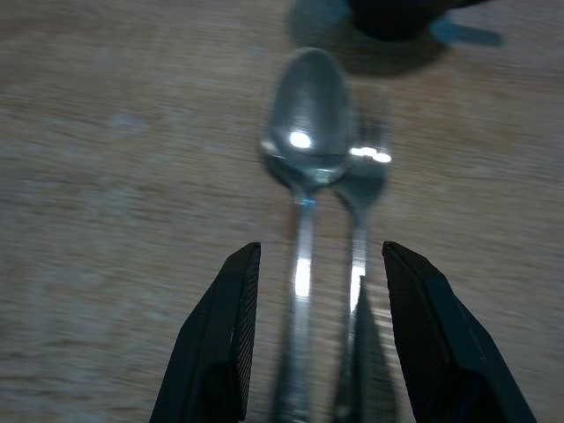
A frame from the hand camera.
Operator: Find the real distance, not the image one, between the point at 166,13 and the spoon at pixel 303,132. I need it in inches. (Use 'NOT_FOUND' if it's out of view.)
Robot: 5.4 inches
